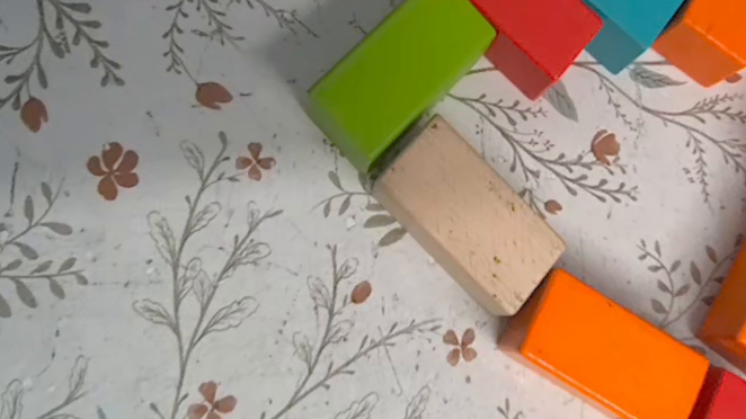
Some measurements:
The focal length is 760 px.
### Could you tell me how long the bright green wooden brick at column 393, row 76 is in the real world in centimeters? Spell it out.
six centimetres

### In the real world, how wide is the bright green wooden brick at column 393, row 76 in centimeters? Spell it out.
three centimetres

